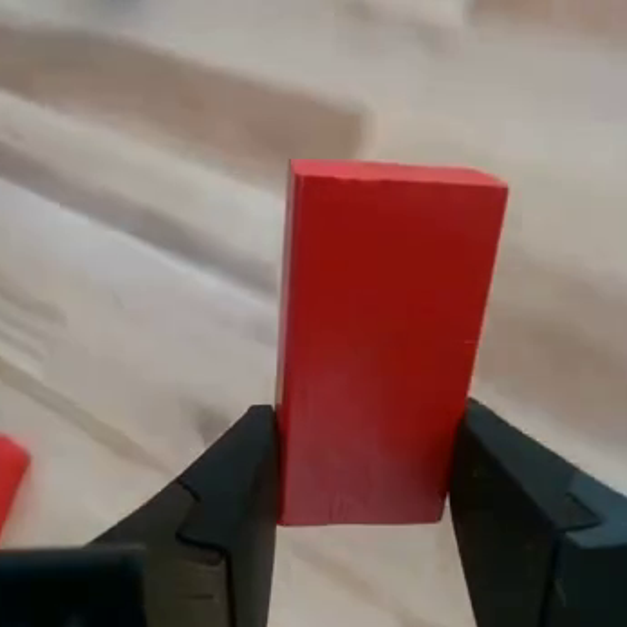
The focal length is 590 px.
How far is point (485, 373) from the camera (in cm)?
22.3
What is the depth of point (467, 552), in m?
0.080
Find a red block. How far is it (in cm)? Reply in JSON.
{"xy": [393, 224], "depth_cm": 8.5}
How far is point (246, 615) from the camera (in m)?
0.070
